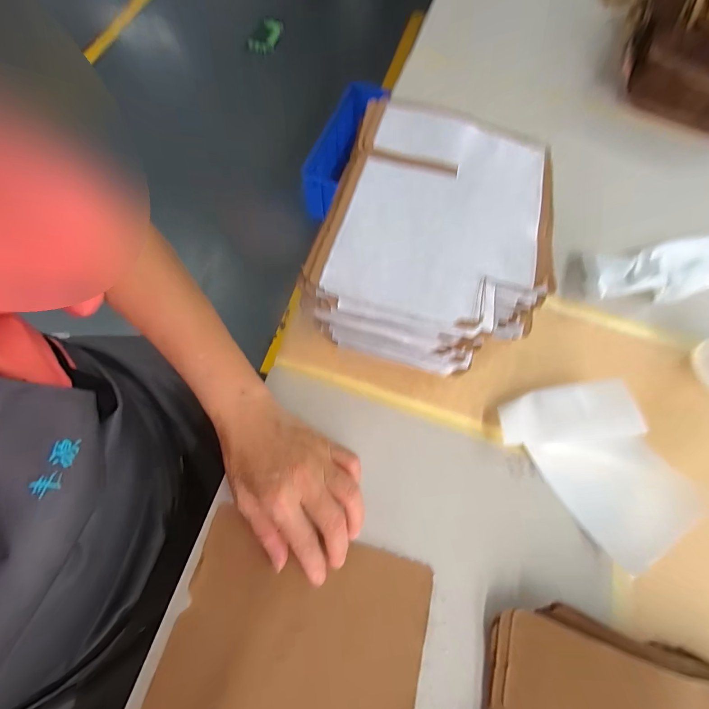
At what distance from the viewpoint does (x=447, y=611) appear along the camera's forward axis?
28.1 centimetres

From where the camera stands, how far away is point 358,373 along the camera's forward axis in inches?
13.50

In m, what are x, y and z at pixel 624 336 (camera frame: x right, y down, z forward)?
(0.300, -0.020, 0.373)

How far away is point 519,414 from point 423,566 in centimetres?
16.2

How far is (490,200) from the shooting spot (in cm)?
32.7

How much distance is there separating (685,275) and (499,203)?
0.268 m

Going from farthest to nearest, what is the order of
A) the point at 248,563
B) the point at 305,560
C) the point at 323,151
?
the point at 323,151 > the point at 248,563 > the point at 305,560

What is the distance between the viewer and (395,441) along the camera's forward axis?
0.332 metres

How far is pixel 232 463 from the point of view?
27.0 cm

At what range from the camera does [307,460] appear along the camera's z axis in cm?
26.8

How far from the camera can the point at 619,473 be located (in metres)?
0.322

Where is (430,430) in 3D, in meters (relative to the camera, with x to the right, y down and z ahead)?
(0.075, 0.075, 0.334)

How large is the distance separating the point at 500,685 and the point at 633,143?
25.92 inches

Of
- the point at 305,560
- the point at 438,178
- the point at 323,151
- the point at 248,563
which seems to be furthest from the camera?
the point at 323,151

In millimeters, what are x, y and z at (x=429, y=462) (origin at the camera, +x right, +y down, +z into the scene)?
(73, 105, 326)

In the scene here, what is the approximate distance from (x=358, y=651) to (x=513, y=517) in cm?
17.1

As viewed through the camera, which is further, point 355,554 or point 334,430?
point 334,430

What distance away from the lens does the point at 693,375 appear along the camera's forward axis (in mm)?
357

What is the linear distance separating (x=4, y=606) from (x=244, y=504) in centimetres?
14.3

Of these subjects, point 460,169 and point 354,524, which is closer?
point 354,524

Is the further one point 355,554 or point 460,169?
point 460,169

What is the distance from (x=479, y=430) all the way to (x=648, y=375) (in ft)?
0.651

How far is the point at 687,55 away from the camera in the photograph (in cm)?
43.5
